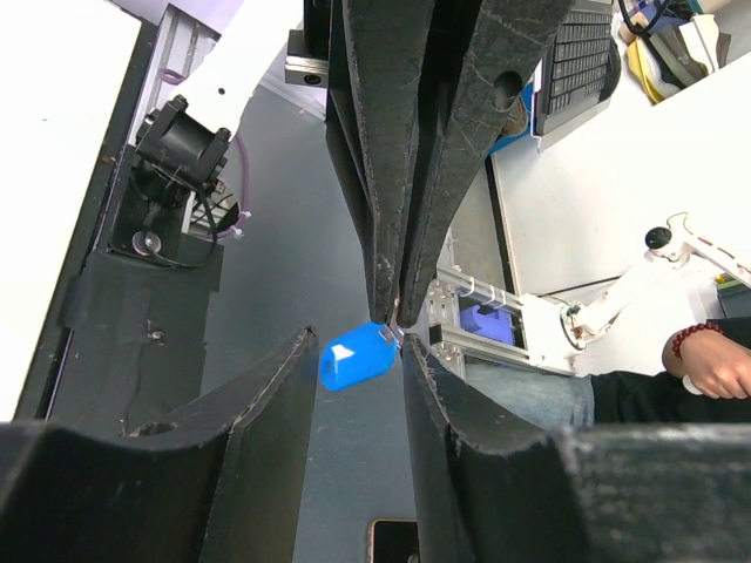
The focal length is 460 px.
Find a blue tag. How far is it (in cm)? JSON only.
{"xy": [358, 357], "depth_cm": 17.7}
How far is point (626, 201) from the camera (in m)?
2.159
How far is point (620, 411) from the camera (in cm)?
93.8
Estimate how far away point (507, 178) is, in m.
2.769
